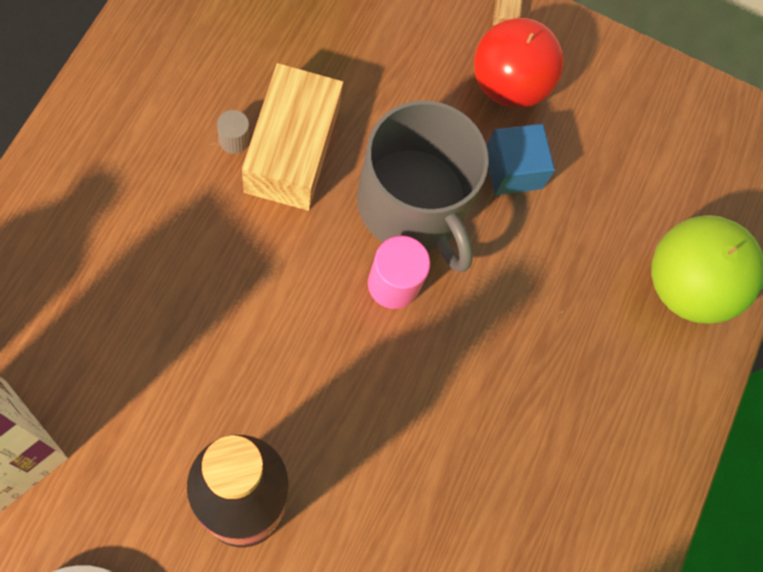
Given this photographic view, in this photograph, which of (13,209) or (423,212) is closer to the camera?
(423,212)

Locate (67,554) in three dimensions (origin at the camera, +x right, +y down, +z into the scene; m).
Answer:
(-0.221, 0.189, 0.692)

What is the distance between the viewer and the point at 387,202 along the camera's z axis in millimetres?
717

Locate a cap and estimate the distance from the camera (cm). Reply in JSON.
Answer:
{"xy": [233, 132], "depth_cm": 77.1}

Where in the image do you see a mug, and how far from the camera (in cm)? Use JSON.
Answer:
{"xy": [423, 175], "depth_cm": 80.5}

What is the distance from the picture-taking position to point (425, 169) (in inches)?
31.76

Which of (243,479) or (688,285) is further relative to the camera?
(688,285)

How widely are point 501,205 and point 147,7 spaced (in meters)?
0.34

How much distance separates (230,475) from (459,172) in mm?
383

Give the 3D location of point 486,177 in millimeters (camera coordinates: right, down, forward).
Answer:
(87, -90, 815)

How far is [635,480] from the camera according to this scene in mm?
752

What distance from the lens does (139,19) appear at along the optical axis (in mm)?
824

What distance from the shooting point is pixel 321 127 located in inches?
29.96

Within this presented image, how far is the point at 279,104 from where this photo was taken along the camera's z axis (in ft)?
2.50

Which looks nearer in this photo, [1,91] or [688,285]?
[688,285]

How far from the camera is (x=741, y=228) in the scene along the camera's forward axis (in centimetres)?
75.0

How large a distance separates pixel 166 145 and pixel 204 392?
20.5 cm

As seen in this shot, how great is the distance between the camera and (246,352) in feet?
2.46

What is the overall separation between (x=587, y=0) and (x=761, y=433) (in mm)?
610
